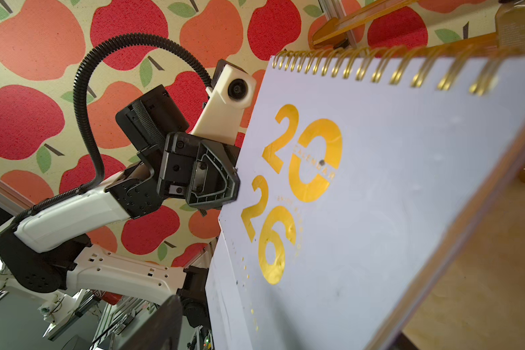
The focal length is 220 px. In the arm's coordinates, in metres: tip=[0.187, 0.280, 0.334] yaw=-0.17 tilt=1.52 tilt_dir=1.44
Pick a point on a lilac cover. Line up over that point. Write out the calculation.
Lilac cover: at (376, 212)
Where the gripper would land: (283, 325)
Error right in the image ≈ 0.054 m
Error up in the image ≈ -0.004 m
Image right, in the arm's axes = (cos(yaw), sin(yaw)) = (cos(-0.17), sin(-0.17)) = (0.986, -0.169)
Image up, in the arm's axes = (-sin(yaw), cos(yaw)) = (0.169, 0.986)
Move = error right × image right + error up × image up = 0.054 × (0.986, -0.169) + (-0.004) × (0.169, 0.986) = (0.053, -0.013) m
Goal = tip + move = (0.187, 0.280) + (0.053, -0.013) = (0.240, 0.267) m
Length of the move = √(0.053² + (-0.013)²) = 0.055 m
Lined up before moving (within 0.02 m)? 0.055 ≥ 0.02, so no
